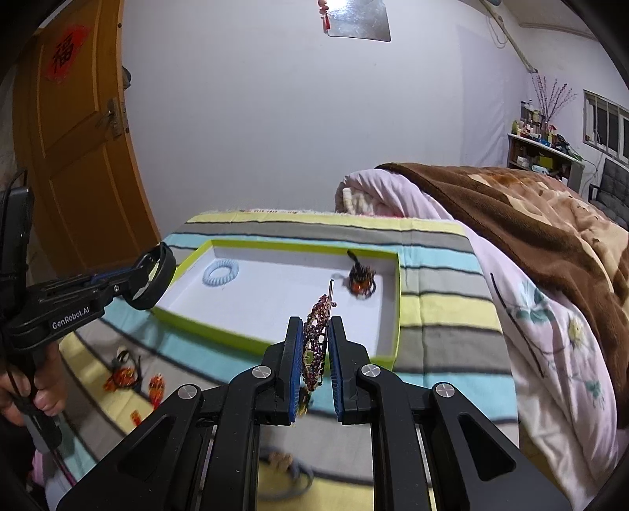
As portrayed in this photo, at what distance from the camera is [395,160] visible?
1.367 m

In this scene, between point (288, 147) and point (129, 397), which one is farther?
point (288, 147)

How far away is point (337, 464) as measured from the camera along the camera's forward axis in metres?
0.130

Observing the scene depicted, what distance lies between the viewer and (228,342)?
8.55 inches

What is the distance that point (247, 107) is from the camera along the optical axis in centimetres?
103.0

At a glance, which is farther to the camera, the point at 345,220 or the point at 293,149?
the point at 293,149

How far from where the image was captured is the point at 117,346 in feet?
0.734

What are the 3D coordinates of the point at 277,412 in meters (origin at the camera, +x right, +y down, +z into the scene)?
(-0.010, 0.043, 0.060)

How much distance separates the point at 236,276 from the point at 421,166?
2.006 feet

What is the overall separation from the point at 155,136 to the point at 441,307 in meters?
1.460

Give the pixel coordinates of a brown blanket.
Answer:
[531,220]

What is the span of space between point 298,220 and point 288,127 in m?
0.959

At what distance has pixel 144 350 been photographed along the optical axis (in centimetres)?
22.1

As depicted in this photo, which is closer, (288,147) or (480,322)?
(480,322)

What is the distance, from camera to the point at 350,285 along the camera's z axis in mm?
282

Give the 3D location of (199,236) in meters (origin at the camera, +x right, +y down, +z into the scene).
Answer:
(-0.225, -0.056, 0.440)

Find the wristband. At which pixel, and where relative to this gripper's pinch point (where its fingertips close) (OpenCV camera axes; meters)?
[157, 281], offset (-0.125, -0.023, 0.036)

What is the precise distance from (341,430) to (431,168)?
2.307ft

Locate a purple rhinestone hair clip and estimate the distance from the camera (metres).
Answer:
[317, 342], 0.123 metres

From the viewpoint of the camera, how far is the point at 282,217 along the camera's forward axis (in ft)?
1.503
